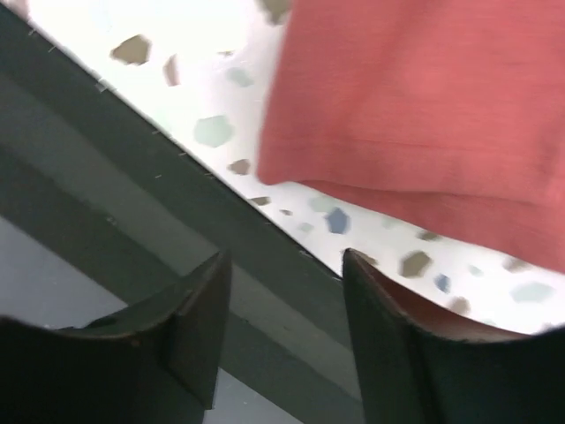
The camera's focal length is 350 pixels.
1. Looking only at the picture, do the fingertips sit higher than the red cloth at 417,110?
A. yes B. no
B
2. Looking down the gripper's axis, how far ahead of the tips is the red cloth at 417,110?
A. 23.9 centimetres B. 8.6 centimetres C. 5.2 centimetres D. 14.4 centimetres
C
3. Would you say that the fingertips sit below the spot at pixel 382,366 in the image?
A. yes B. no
B
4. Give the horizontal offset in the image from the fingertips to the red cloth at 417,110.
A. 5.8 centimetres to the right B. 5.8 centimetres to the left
A
